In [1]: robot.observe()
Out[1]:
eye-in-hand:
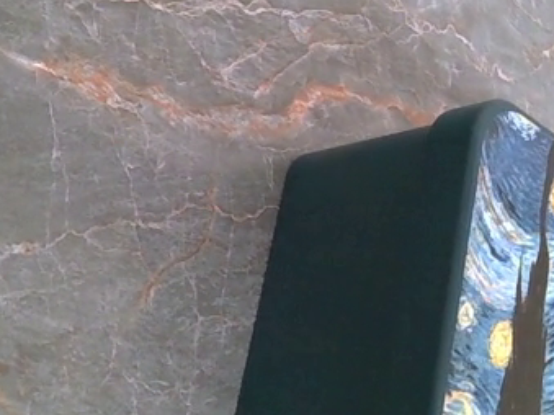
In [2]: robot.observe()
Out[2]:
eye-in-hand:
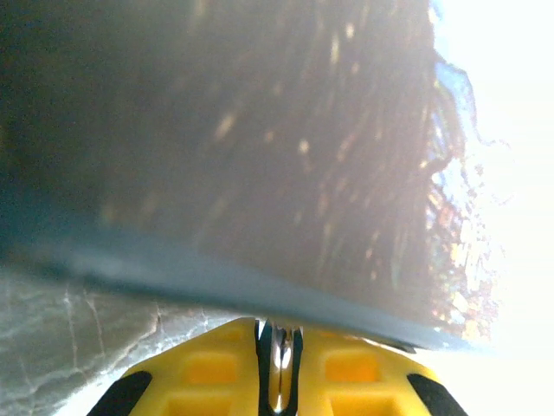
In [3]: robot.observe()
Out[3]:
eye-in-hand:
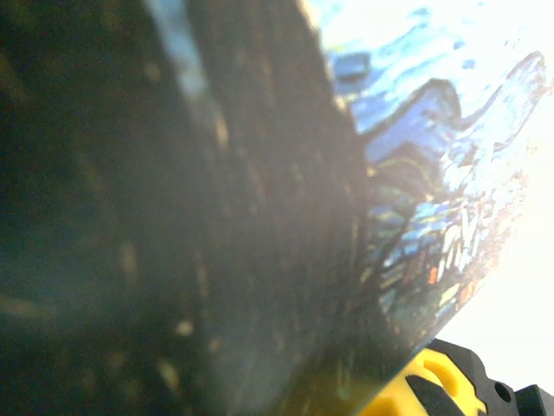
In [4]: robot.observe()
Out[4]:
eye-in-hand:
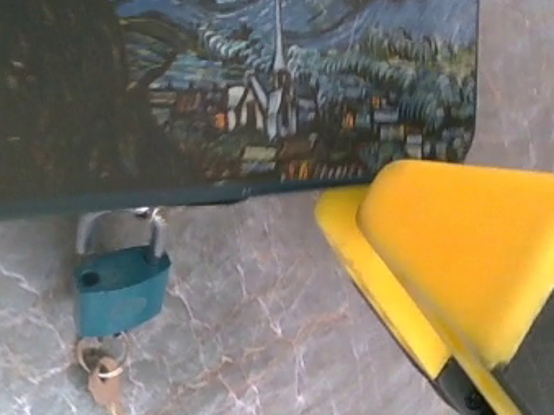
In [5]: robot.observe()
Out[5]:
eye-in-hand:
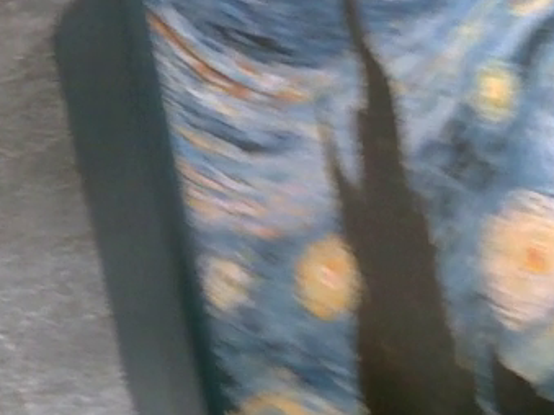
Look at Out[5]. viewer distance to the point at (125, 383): 16 centimetres.
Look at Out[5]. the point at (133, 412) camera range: 16 centimetres.
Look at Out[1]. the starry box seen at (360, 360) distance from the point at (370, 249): 3 centimetres.
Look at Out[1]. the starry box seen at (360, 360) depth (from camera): 16 centimetres.
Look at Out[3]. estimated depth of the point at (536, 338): 51 centimetres.
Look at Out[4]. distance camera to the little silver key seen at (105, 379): 19 centimetres.
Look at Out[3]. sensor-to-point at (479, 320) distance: 55 centimetres.
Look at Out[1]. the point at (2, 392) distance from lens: 15 centimetres.
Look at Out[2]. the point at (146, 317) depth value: 10 centimetres.
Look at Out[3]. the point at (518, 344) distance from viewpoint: 52 centimetres.
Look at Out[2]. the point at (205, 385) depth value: 6 centimetres.
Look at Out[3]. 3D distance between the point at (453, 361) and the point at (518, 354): 56 centimetres.
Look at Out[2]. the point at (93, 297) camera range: 9 centimetres.
